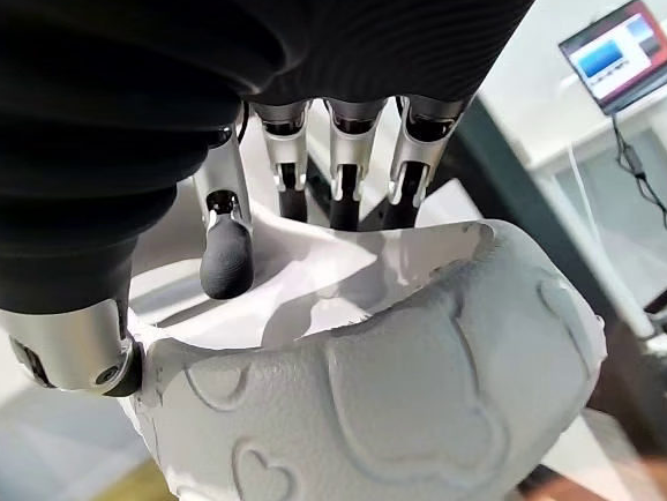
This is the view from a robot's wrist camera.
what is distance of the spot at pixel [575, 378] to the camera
84 mm

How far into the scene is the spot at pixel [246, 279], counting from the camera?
128 mm

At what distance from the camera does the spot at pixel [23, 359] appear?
73 mm

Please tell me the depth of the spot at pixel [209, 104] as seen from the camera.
54 mm

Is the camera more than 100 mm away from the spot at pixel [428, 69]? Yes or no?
no

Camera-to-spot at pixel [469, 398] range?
76 mm

